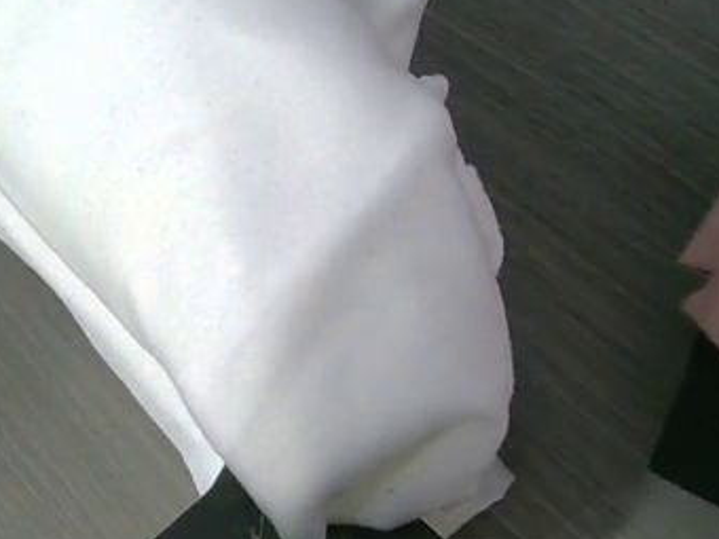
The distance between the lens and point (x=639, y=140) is 25.8 centimetres.
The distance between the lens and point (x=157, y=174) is 11.3 centimetres.
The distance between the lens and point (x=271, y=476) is 9.6 centimetres.
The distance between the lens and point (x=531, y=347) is 26.8 centimetres.
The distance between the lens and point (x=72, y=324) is 36.8 centimetres.
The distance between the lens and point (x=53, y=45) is 12.5 centimetres.
